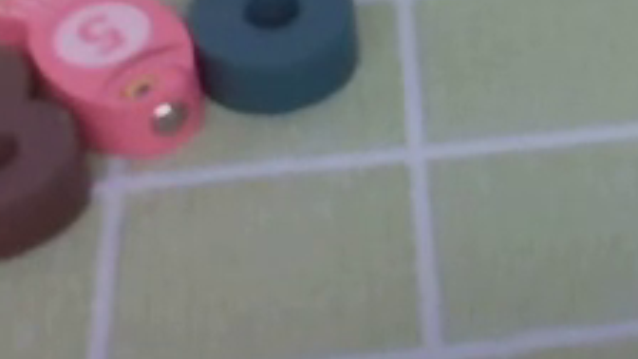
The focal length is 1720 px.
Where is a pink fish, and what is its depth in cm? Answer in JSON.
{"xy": [109, 49], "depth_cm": 30.0}
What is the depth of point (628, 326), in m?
0.27
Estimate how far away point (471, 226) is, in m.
0.29
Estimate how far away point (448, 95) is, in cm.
31.0
